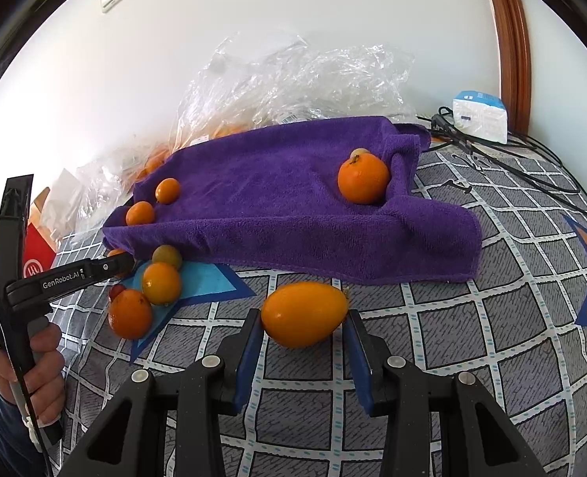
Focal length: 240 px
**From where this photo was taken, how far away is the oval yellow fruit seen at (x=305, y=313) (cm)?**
The oval yellow fruit seen at (x=305, y=313) sits about 10.0 cm away.

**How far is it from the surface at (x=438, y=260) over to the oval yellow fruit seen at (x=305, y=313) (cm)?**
I get 8.6 cm.

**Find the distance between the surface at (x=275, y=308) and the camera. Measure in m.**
0.105 m from the camera.

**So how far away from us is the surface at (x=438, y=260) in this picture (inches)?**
About 4.9 in from the camera.

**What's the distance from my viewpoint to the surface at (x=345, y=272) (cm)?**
Its depth is about 14.6 cm.

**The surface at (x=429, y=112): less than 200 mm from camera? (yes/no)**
No

